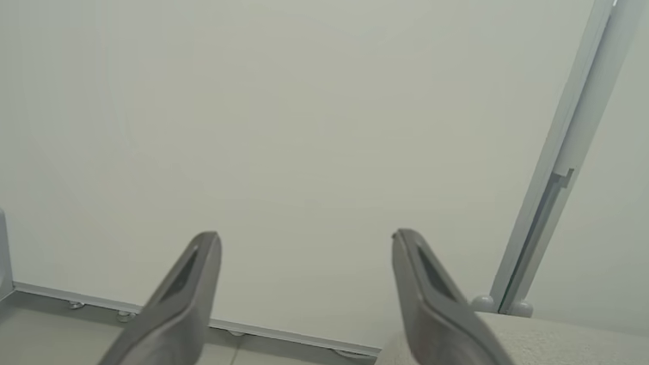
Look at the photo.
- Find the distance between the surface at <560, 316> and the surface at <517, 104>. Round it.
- about 0.42 m
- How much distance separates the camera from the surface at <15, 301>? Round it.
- about 0.86 m
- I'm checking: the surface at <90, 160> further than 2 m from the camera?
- no
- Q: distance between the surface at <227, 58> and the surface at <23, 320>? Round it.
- about 0.67 m
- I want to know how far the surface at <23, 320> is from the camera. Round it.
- about 0.81 m
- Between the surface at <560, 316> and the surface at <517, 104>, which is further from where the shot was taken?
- the surface at <560, 316>
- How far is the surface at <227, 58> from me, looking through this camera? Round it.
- about 0.66 m
